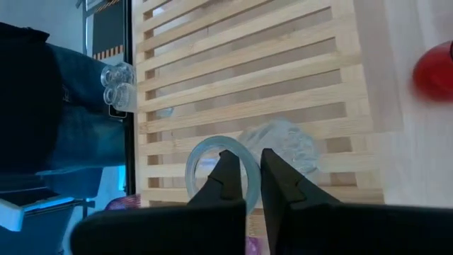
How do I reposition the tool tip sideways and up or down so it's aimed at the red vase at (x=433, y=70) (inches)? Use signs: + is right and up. 8.7, 0.9
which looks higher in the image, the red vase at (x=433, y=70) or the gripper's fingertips the red vase at (x=433, y=70)
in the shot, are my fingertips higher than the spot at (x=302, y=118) no
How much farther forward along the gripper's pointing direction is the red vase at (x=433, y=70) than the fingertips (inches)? 6.5
